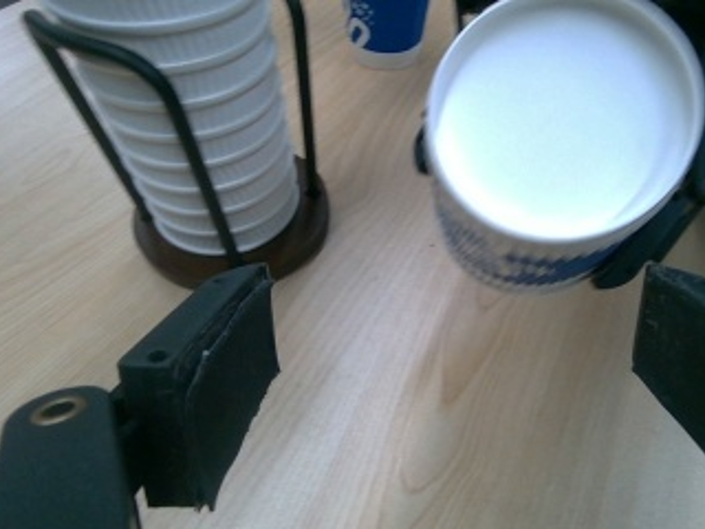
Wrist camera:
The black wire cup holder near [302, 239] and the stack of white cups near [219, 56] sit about 110 mm from each other.
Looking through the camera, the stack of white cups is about 171 mm away.
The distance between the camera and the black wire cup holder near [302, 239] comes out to 262 mm.
